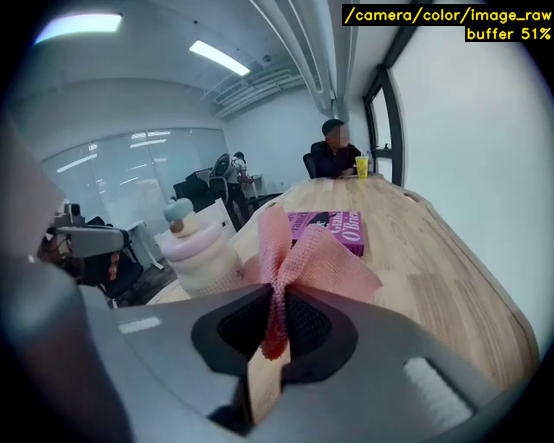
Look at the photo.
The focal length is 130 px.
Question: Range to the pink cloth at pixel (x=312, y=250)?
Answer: 0.10 m

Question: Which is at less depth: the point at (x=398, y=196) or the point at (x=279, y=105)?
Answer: the point at (x=398, y=196)

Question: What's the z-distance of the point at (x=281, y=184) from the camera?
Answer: 3.61 m

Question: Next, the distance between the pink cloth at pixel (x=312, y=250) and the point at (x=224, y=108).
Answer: 4.14 m

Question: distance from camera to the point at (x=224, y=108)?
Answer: 2.67 m

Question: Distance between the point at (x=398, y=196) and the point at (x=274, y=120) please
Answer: 3.45 m

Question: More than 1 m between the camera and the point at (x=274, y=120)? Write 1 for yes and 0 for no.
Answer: 1

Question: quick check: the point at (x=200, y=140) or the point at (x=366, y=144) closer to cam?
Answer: the point at (x=366, y=144)

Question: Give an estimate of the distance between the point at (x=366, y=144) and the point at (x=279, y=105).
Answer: 2.38 m

